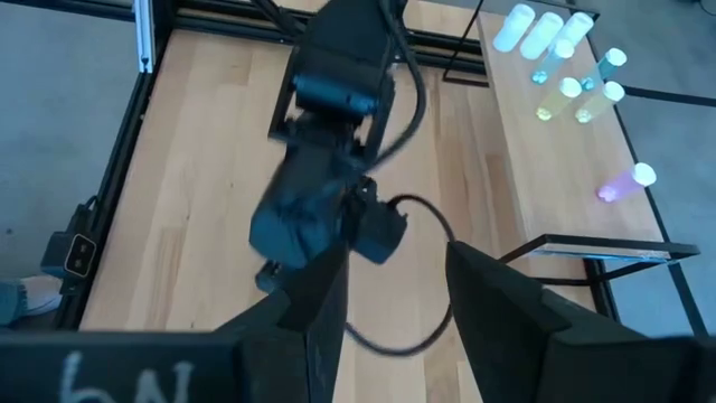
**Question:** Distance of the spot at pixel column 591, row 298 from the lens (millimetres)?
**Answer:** 564 mm from the camera.

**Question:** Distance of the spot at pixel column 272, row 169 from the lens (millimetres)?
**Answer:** 554 mm from the camera.

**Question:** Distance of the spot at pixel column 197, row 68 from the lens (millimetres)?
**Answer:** 607 mm from the camera.

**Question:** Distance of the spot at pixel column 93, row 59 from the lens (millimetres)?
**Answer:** 1538 mm from the camera.

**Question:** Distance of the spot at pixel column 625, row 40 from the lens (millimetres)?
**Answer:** 2416 mm from the camera.

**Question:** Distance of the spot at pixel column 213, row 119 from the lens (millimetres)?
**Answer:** 572 mm from the camera.

